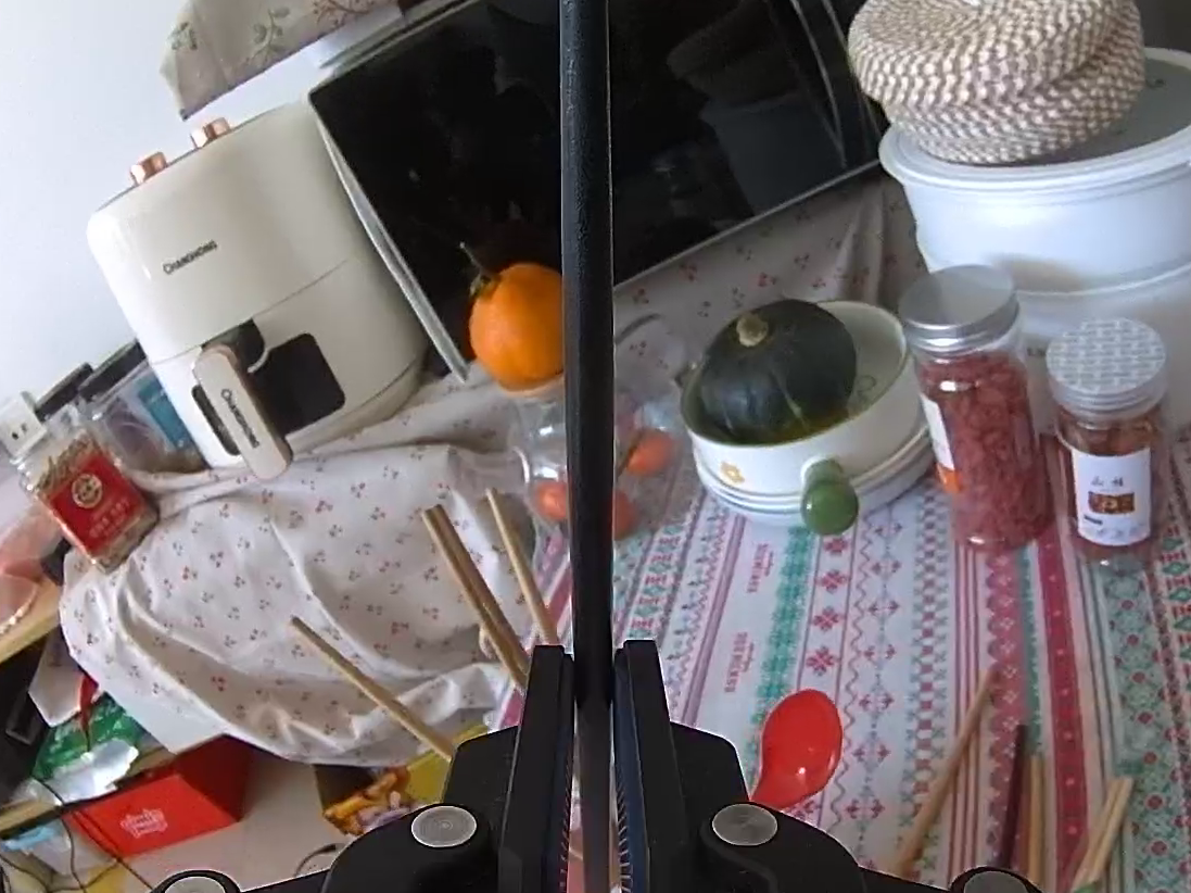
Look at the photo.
For my lab report, what is the width of the green squash?
(A) 0.098 m
(B) 0.029 m
(C) 0.053 m
(A) 0.098 m
Depth check: which is nearer the camera, the green squash or the long handle at <588, 313>?
(A) the long handle
(B) the green squash
(A) the long handle
What depth does the camera see the wooden chopstick at <908, 847> at?
(A) 0.287 m
(B) 0.150 m
(A) 0.287 m
